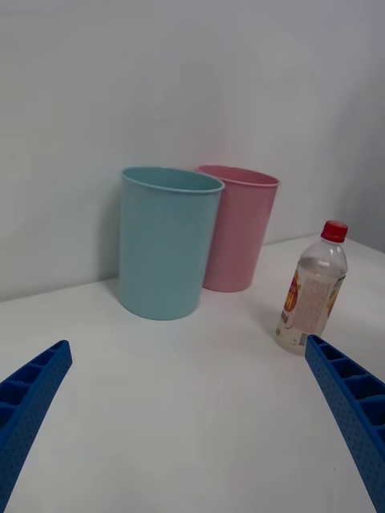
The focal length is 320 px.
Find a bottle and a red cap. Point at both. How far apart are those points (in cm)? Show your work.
Bottle: pixel (318, 276), depth ≈ 40.2 cm
Red cap: pixel (330, 230), depth ≈ 39.6 cm
Difference in the image plane ≈ 6.0 cm
Depth difference = 40.2 − 39.6 = 0.6 cm
Straight-line distance = √(difference in the image plane² + depth difference²) = √(6.0² + 0.6²) = 6.0 cm
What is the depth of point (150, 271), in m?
0.458
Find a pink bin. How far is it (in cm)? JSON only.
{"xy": [246, 203], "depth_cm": 52.5}
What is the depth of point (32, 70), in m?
0.411
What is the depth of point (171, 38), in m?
0.497
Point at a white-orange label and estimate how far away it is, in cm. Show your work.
Location: (309, 301)
Edge pixels: (287, 299), (329, 314)
Apparent size = √((329 − 287)² + (314 − 299)²) = 45 px
Physical size ≈ 5.8 cm
Distance from the camera = focal length × physical size / apparent size = 320 × 5.8 / 45 = 41.2 cm
